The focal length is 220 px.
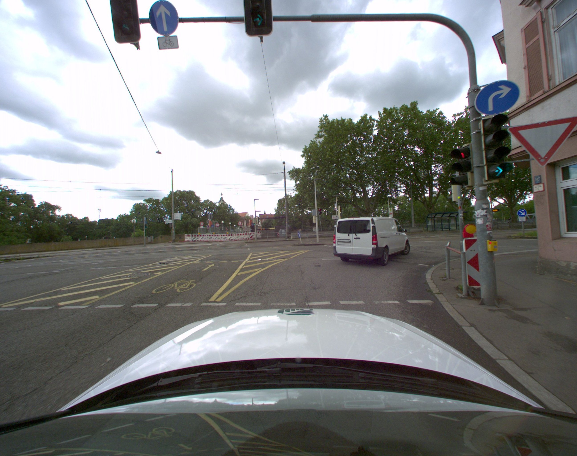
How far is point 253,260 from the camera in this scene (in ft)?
33.8

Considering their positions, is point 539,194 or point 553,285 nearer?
point 553,285

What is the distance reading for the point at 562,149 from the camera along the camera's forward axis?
4.91 metres

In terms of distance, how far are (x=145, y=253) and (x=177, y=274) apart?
40.3 feet

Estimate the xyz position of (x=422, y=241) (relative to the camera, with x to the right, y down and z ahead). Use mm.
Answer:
(9794, 1106, 16259)

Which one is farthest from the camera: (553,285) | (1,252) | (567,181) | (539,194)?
(1,252)

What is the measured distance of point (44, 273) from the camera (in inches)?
367

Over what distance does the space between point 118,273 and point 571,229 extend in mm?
13603

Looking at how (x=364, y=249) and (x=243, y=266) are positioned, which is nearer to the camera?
(x=364, y=249)

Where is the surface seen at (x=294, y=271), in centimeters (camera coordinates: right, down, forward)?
(6, 154, 748)

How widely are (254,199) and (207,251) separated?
1242 cm

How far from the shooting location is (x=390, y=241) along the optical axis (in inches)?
347

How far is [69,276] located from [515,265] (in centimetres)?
1535

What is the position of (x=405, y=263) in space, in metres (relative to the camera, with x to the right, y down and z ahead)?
(4.54, 1.48, 8.68)

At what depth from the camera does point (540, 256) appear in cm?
550

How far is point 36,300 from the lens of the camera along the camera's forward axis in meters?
5.03

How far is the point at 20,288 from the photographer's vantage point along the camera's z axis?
6.40 meters

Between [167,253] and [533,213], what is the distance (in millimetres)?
19145

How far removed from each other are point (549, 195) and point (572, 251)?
140 cm

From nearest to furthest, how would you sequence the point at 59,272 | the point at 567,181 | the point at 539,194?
the point at 567,181 < the point at 539,194 < the point at 59,272

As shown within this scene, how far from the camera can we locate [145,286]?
236 inches

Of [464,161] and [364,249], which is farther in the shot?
[364,249]

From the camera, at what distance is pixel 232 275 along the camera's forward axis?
700 cm
